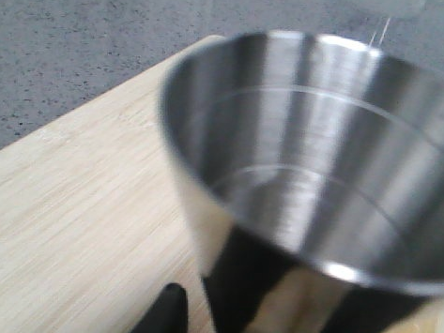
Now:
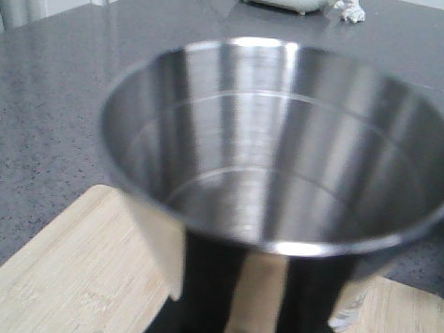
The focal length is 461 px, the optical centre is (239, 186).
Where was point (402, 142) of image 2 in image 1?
moved
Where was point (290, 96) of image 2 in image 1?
moved
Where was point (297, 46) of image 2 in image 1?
moved
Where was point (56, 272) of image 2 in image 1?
hidden
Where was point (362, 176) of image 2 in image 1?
moved
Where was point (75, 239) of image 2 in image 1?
hidden
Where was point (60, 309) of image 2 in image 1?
hidden
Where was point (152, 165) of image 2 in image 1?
moved
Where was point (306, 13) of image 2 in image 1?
out of view
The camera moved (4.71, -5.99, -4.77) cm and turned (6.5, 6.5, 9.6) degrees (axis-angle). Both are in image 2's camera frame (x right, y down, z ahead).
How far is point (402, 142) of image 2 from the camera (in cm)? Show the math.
In image 1: it moved, so can't triangulate
Depth ≈ 9.4 cm
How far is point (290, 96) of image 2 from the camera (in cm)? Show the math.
In image 1: it moved, so can't triangulate
Depth ≈ 10.8 cm
